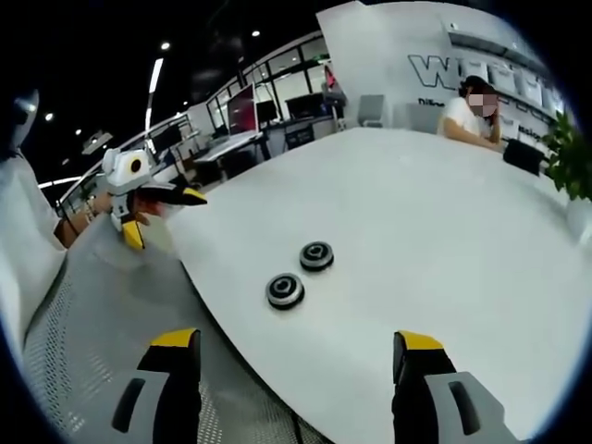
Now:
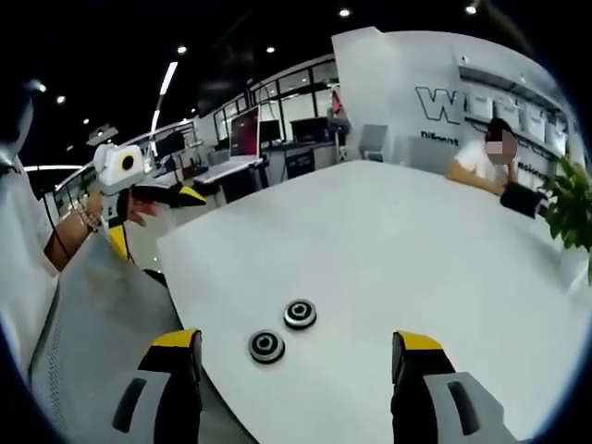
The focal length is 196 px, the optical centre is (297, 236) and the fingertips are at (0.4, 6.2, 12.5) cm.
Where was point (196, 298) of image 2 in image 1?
[208, 264]
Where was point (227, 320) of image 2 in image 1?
[241, 275]
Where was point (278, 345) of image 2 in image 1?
[297, 287]
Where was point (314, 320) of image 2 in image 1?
[332, 261]
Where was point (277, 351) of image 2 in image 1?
[296, 294]
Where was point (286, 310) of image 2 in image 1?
[302, 253]
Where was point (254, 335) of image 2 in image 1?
[272, 280]
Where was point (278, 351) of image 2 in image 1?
[297, 293]
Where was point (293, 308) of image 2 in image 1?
[309, 250]
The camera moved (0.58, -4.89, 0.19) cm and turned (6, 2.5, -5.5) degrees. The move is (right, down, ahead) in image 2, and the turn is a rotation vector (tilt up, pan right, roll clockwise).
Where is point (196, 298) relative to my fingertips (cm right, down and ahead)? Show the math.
In image 1: (208, 264)
Lens distortion: too large to triangulate
Depth by eye ~ 29.5 cm
Right of the camera ~ -17.5 cm
Down from the camera ~ 10.7 cm
From the fingertips = (right, down, depth) - fingertips = (-17.5, 10.7, 29.5) - (0.4, 6.2, 12.5) = (-17.9, 4.5, 17.0) cm
Between the fingers? no
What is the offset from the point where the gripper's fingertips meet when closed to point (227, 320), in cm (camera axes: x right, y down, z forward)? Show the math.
In image 1: (241, 275)
Lens distortion: too large to triangulate
Depth by eye ~ 25.3 cm
Right of the camera ~ -10.3 cm
Down from the camera ~ 12.2 cm
From the fingertips = (right, down, depth) - fingertips = (-10.3, 12.2, 25.3) - (0.4, 6.2, 12.5) = (-10.7, 6.0, 12.8) cm
Between the fingers? no
